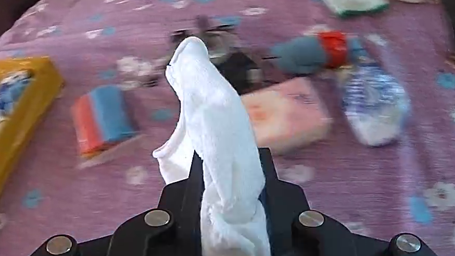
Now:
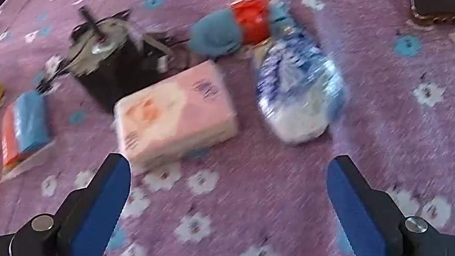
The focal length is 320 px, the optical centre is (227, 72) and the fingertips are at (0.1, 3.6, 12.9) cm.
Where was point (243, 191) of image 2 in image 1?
[334, 181]
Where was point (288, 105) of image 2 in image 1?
[371, 116]
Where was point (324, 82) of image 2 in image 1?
[396, 101]
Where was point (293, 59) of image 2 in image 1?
[375, 82]
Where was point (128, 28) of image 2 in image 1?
[234, 41]
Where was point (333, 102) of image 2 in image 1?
[404, 117]
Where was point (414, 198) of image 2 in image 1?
out of view
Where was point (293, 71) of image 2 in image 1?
[375, 91]
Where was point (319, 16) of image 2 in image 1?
[383, 51]
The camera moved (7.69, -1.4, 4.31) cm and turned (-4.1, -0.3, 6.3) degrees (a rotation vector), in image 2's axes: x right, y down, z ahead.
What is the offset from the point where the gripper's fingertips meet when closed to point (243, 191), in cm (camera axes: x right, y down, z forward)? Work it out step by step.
In image 1: (334, 181)
Lens distortion: too large to triangulate
Estimated depth ≈ 17.5 cm
Right of the camera ≈ 0.9 cm
Down from the camera ≈ 6.8 cm
Offset = (right, down, depth) - fingertips = (0.9, 6.8, 17.5) - (0.1, 3.6, 12.9) = (0.8, 3.2, 4.6) cm
Between the fingers? no
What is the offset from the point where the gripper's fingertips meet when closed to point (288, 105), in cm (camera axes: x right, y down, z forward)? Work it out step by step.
In image 1: (371, 116)
Lens distortion: too large to triangulate
Estimated depth ≈ 18.0 cm
Right of the camera = (x - centre x) * depth / focal length = (288 - 227) * 18.0 / 320 = 3.4 cm
Down from the camera = (y - centre y) * depth / focal length = (105 - 72) * 18.0 / 320 = 1.9 cm
Offset = (right, down, depth) - fingertips = (3.4, 1.9, 18.0) - (0.1, 3.6, 12.9) = (3.3, -1.7, 5.1) cm
Between the fingers? no
